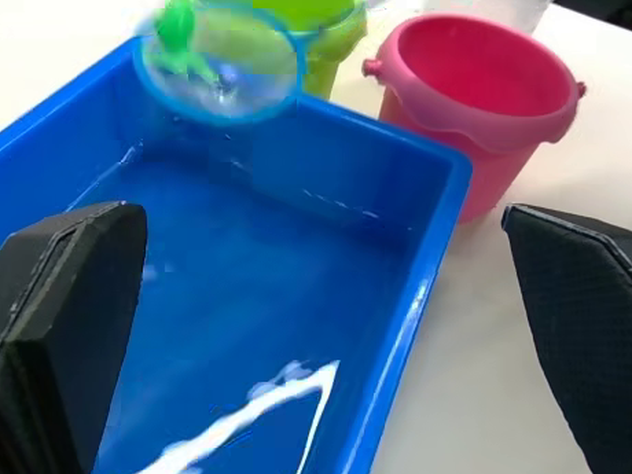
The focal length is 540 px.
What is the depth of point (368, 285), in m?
0.291
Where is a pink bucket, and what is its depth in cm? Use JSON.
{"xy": [471, 84], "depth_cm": 35.0}
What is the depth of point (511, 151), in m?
0.283
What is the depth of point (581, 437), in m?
0.075
